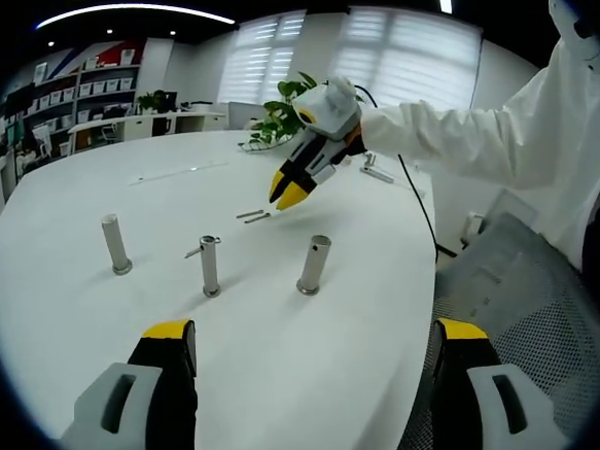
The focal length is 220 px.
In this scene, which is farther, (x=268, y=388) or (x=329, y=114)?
(x=329, y=114)

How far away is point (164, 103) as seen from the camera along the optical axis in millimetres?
2548

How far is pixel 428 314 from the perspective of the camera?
22.5cm

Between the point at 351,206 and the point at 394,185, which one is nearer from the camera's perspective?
the point at 351,206

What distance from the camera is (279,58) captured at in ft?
8.412

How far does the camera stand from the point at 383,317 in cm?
21.4

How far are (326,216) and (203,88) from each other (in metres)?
4.806

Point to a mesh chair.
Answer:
[543, 318]

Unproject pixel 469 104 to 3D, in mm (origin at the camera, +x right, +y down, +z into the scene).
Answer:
(1747, -1281, 1503)

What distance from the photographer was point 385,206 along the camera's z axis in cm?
54.3

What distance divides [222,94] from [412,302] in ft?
14.184

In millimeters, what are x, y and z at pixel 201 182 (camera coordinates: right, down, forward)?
(-213, -91, 432)

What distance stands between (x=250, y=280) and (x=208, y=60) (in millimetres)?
5164

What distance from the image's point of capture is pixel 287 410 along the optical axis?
116 millimetres

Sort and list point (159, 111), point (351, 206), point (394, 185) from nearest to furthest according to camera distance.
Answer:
point (351, 206)
point (394, 185)
point (159, 111)

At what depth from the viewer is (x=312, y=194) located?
1.625ft

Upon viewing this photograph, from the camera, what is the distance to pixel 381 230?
40.8 centimetres

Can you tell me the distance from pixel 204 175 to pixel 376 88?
2.373 m
